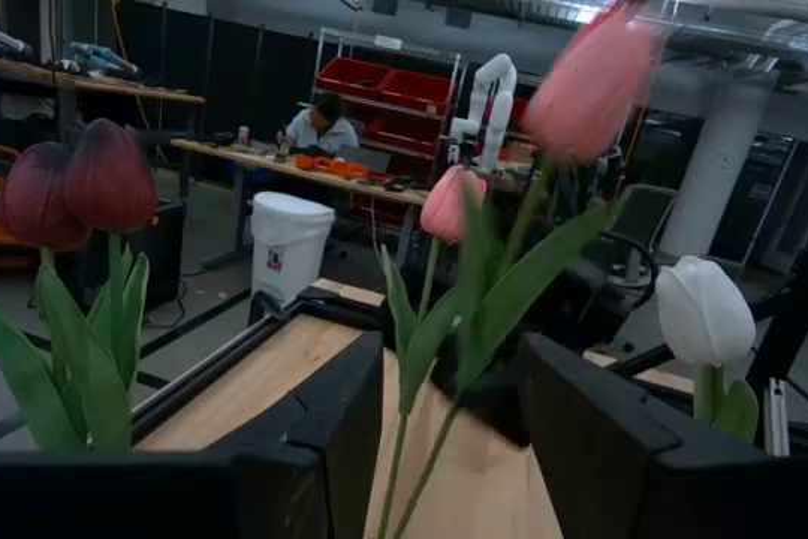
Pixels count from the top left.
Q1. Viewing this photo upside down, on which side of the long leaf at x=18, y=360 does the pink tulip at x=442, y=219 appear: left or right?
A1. left

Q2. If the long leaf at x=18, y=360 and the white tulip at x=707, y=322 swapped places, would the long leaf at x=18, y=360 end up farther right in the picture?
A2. yes

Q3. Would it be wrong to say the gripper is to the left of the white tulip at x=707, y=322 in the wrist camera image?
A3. no

